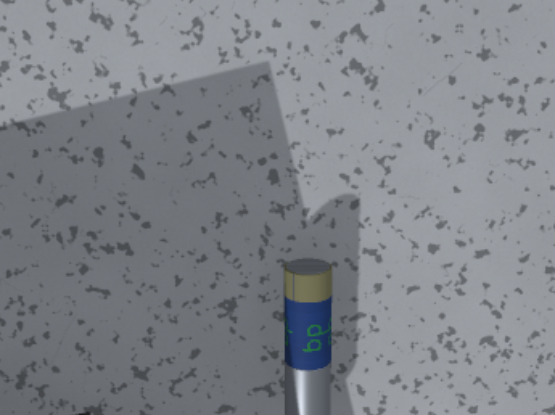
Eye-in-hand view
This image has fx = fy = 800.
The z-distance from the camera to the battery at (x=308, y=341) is 0.235 m.
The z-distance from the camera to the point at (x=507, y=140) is 0.232 m.
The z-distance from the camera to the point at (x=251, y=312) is 0.247 m.
